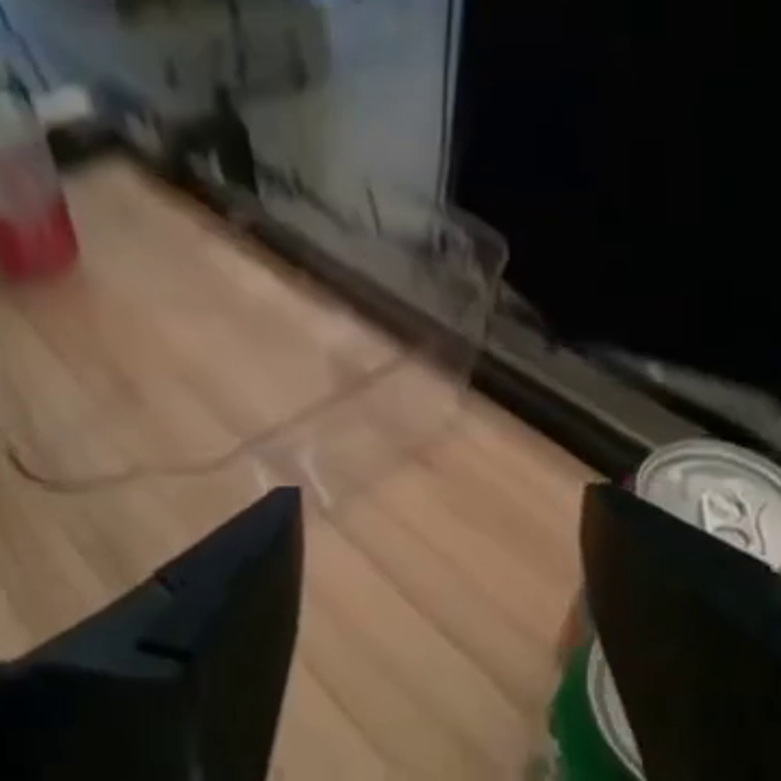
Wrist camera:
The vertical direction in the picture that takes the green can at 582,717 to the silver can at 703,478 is up.
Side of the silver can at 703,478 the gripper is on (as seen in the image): left
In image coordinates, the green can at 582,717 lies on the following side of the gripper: right.
